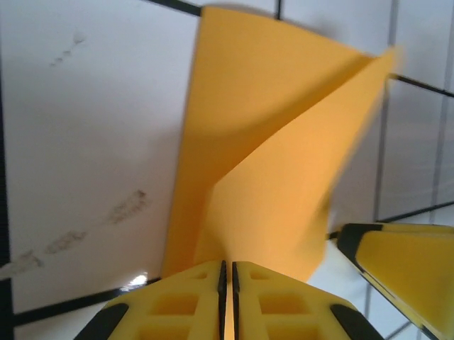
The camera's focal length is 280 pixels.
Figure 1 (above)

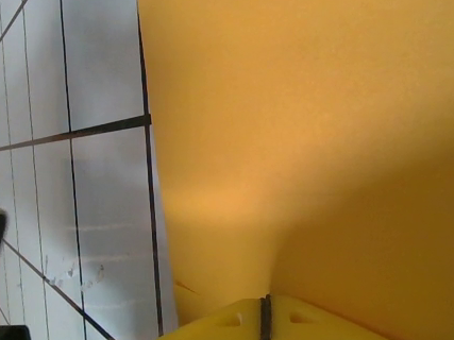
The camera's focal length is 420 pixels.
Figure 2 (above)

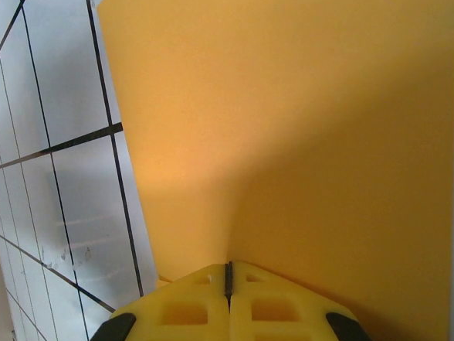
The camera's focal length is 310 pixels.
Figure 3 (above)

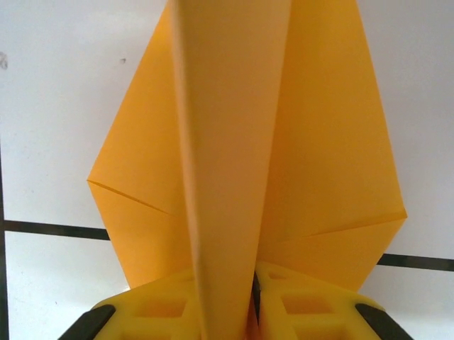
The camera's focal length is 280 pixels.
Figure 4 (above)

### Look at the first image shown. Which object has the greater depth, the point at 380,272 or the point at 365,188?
The point at 365,188.

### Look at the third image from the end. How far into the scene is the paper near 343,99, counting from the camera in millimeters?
Approx. 73 mm.

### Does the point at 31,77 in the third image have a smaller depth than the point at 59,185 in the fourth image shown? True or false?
False.

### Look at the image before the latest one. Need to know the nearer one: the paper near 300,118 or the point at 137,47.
The paper near 300,118.

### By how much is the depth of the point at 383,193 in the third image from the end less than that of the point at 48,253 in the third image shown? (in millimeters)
196 mm.

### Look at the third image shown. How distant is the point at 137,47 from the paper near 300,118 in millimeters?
Approx. 71 mm.

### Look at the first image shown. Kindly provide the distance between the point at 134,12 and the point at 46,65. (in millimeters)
Approx. 32 mm.

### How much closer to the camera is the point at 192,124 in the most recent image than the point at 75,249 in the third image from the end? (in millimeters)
187 mm.

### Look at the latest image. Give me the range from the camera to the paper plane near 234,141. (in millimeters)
Approx. 57 mm.

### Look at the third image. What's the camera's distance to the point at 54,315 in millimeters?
Approx. 288 mm.

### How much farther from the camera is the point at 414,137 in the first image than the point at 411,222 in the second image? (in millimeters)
147 mm.

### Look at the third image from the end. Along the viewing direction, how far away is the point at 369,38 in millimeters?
Approx. 68 mm.

